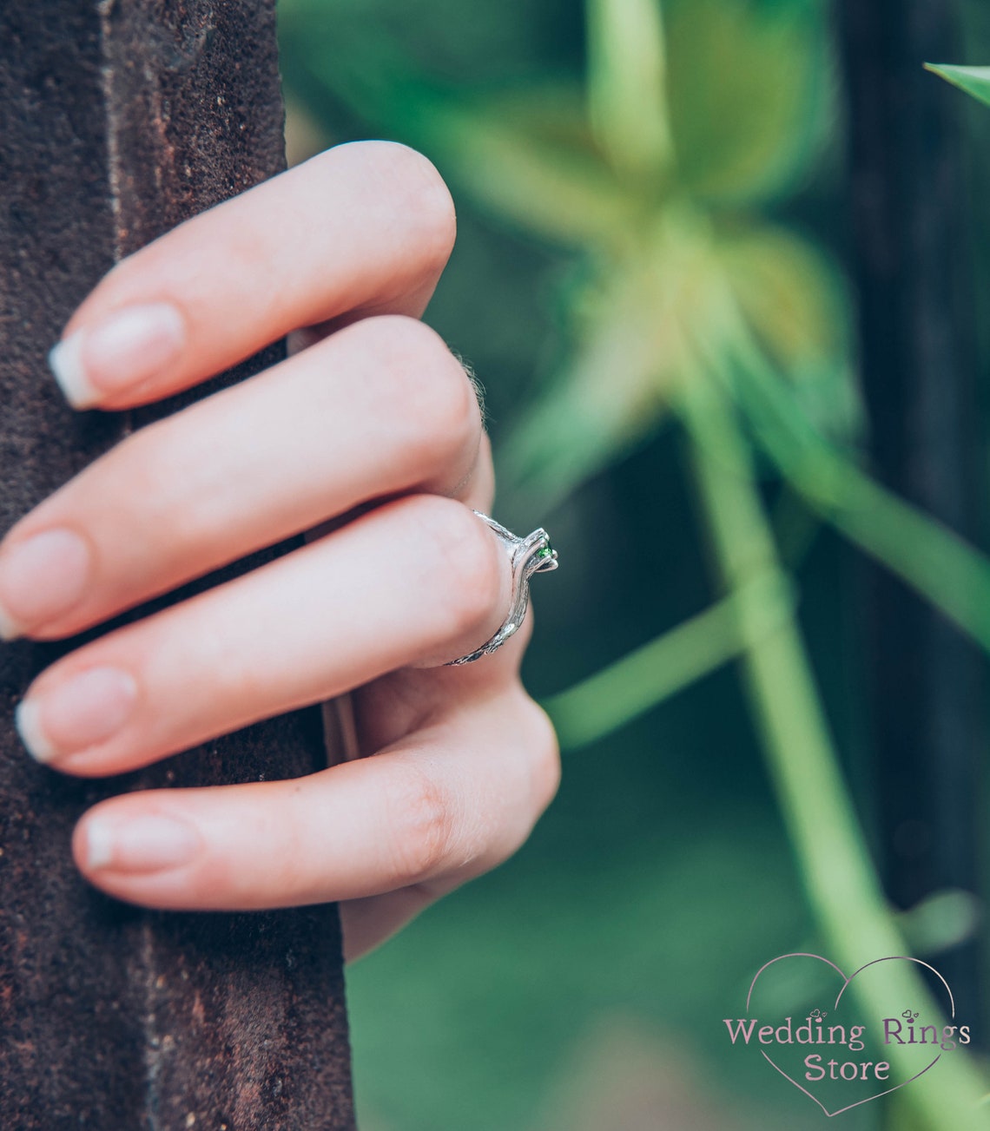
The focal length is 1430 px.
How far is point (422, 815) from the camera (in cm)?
15.5
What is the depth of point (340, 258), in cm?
14.4
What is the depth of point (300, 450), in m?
0.135
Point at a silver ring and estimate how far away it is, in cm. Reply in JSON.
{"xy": [522, 572], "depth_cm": 16.6}
